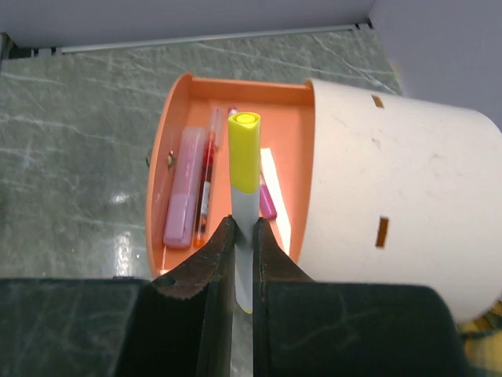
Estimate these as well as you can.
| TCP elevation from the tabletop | 302 millimeters |
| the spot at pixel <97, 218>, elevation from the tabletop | 0 millimeters |
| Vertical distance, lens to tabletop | 448 millimeters |
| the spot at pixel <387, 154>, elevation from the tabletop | 252 millimeters |
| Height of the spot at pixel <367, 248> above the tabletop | 234 millimeters |
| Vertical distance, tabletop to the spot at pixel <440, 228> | 242 millimeters |
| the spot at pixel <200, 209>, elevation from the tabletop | 183 millimeters |
